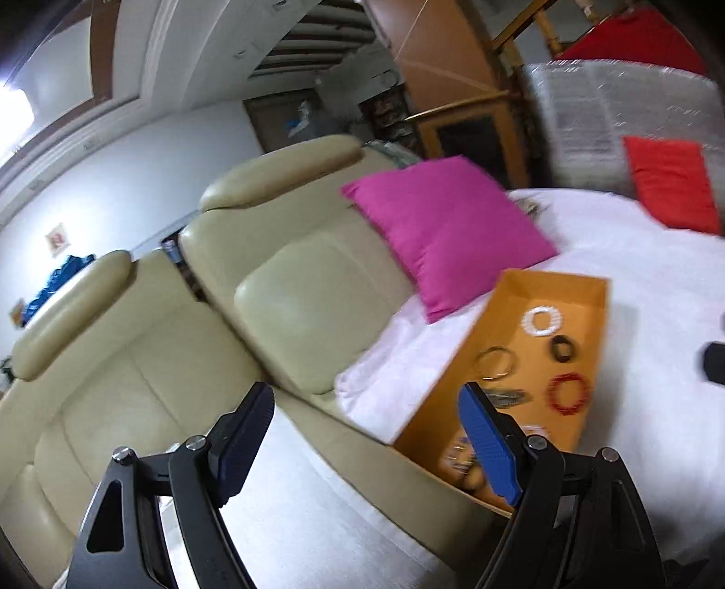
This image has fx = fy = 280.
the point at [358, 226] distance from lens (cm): 62.3
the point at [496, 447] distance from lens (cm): 7.7
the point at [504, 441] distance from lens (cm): 7.4
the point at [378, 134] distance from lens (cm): 500.1
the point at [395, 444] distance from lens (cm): 30.1
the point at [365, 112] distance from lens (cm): 489.0
